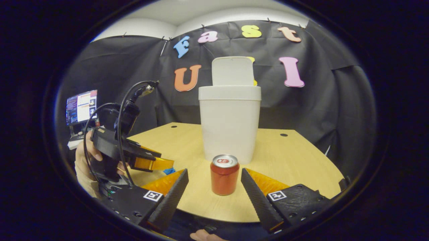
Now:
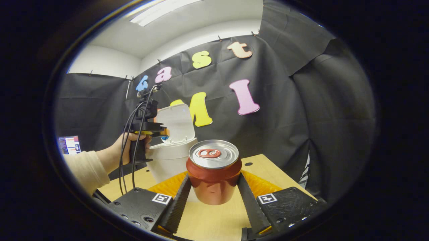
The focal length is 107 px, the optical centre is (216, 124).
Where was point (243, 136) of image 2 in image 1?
[283, 106]
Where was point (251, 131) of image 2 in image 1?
[291, 104]
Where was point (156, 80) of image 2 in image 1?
[199, 40]
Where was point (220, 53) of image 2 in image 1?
[270, 31]
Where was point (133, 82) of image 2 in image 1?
[170, 42]
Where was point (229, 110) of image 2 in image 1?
[275, 79]
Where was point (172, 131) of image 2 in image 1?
[228, 80]
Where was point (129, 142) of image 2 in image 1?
moved
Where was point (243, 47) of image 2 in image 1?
[292, 33]
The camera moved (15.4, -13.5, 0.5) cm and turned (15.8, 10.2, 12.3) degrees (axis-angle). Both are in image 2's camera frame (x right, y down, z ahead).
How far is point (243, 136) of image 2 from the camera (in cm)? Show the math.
Same point in image 1: (283, 106)
Lens distortion: too large to triangulate
Depth ≈ 77.2 cm
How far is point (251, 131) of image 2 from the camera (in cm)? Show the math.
Same point in image 1: (291, 104)
Lens distortion: too large to triangulate
Depth ≈ 75.6 cm
